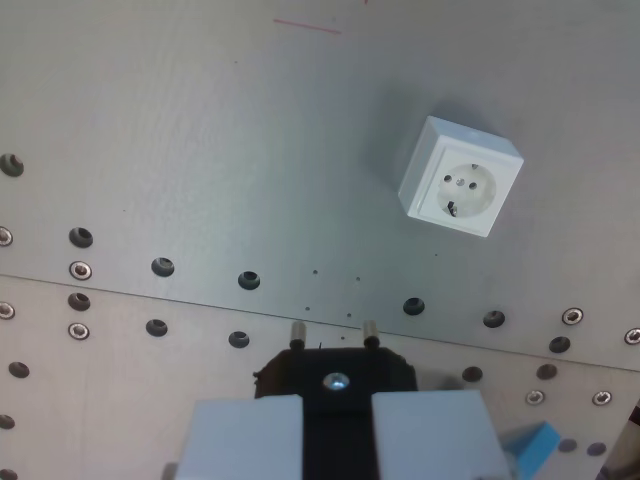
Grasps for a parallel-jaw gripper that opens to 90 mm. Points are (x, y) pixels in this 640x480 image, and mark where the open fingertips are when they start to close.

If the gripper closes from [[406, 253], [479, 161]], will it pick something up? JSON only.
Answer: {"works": false, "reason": "finger_hits_object"}

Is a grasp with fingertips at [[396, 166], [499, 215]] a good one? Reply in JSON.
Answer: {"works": true}

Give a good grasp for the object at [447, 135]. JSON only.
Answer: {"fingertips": [[403, 150], [511, 191]]}

